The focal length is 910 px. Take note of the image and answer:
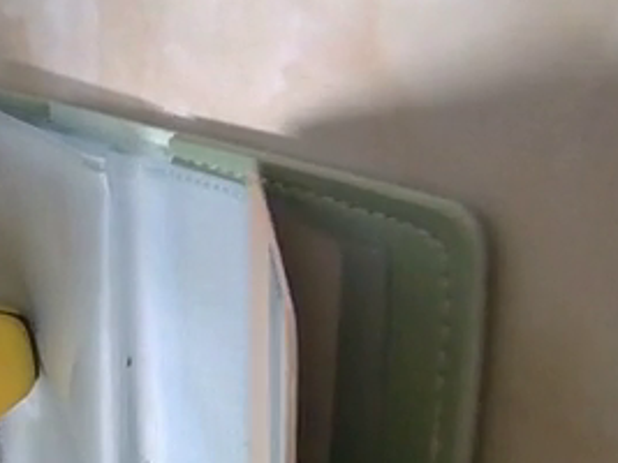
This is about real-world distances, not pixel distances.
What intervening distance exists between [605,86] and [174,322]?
0.259 ft

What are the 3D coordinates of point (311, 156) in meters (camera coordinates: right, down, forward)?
(0.000, -0.009, 0.118)

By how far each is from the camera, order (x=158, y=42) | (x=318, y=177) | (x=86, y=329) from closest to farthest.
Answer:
1. (x=318, y=177)
2. (x=158, y=42)
3. (x=86, y=329)

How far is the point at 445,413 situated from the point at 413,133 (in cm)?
3.2

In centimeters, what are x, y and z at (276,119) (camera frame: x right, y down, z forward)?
(-0.4, -1.5, 12.1)

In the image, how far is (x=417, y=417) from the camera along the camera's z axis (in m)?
0.108

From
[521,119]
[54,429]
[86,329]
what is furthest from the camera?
[54,429]

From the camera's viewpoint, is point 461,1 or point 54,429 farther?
point 54,429

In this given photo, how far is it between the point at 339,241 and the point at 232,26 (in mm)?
34

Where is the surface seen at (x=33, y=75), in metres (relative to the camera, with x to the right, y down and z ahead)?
(-0.052, -0.029, 0.174)

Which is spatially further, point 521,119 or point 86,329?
point 86,329

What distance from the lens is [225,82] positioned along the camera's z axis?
0.421ft

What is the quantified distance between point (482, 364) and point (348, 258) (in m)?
0.022

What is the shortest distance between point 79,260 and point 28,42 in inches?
1.73

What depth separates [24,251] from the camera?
0.179 m

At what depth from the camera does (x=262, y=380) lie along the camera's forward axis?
12.4 cm

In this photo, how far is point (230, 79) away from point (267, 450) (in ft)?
0.168

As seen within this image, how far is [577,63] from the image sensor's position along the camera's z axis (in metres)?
0.086

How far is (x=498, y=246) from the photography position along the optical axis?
0.098 m

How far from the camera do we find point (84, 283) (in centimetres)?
16.0

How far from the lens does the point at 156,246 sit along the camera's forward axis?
0.467 ft

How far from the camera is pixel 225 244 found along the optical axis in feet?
0.421

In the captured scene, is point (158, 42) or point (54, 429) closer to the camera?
point (158, 42)
